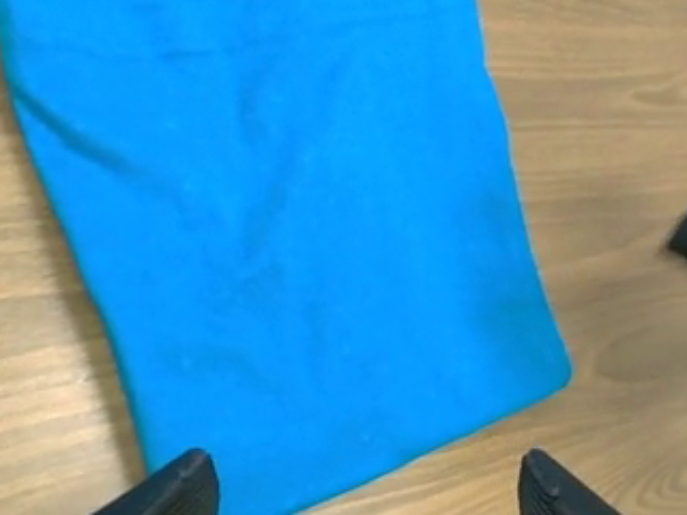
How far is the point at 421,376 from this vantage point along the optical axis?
33.7 cm

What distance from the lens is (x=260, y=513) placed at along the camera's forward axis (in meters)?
0.287

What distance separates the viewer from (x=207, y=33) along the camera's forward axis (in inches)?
13.21

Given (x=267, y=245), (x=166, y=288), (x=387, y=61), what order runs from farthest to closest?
(x=387, y=61) → (x=267, y=245) → (x=166, y=288)

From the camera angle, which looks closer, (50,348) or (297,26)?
(50,348)

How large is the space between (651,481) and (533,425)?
82 millimetres

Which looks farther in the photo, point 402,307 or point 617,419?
point 617,419

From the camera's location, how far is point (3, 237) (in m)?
0.285

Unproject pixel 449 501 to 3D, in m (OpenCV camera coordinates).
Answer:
(0.045, 0.102, 0.342)

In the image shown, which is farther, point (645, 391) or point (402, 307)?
point (645, 391)

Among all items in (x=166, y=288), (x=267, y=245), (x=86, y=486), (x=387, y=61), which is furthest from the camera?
(x=387, y=61)

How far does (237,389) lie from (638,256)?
249mm

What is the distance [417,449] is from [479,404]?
3.8 cm

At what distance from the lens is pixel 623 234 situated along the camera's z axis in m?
0.442

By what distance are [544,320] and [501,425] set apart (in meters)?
0.053

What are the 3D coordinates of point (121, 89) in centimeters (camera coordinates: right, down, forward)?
(-7.8, -5.8, 31.0)

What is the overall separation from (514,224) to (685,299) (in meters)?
0.136

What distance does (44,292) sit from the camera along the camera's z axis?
286mm

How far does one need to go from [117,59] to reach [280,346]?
0.383ft

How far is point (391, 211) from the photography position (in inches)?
13.93

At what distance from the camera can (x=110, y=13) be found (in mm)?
317

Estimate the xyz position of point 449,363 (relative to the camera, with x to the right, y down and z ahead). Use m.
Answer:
(0.044, 0.044, 0.347)

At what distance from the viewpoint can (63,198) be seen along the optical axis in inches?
11.36
